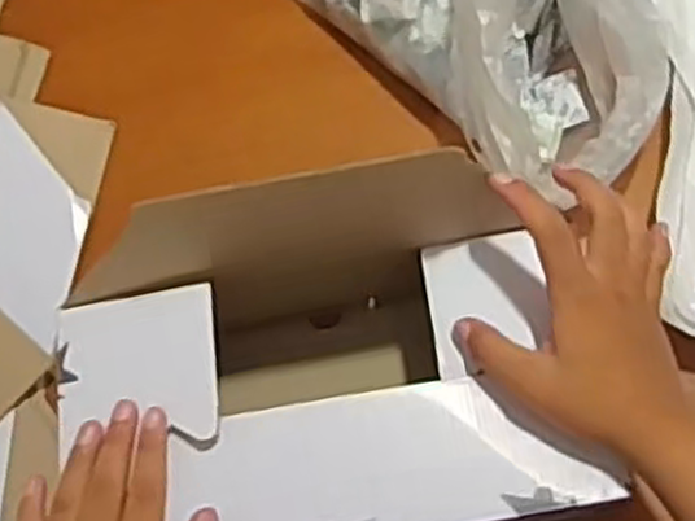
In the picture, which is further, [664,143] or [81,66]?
[81,66]

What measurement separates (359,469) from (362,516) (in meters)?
0.026

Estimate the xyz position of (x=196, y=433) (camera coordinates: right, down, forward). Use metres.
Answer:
(-0.074, 0.085, 0.519)

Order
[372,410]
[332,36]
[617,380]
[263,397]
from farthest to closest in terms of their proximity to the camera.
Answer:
1. [332,36]
2. [263,397]
3. [372,410]
4. [617,380]

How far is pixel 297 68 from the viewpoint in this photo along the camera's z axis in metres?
0.713

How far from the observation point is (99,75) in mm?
720

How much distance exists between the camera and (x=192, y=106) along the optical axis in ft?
2.332

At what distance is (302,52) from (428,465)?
1.054 ft

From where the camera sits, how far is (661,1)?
26.55 inches

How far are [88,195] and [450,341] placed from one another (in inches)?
11.09

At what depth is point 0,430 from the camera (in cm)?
62.9

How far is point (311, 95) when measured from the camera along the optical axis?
2.305 feet

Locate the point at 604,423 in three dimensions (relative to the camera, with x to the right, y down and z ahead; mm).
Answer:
(121, 77, 485)

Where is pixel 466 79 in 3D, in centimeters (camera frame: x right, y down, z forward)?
(7.3, -11.1, 63.0)

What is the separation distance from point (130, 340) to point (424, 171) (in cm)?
17.9

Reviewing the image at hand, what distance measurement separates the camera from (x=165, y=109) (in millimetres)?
710

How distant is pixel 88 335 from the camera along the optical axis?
0.548m

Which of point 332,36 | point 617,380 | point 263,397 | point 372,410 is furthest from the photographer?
point 332,36

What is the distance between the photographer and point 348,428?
0.545 metres

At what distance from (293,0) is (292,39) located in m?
0.032

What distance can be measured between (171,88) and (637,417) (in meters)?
0.398

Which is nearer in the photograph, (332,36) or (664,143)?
(664,143)

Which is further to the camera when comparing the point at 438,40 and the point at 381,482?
the point at 438,40
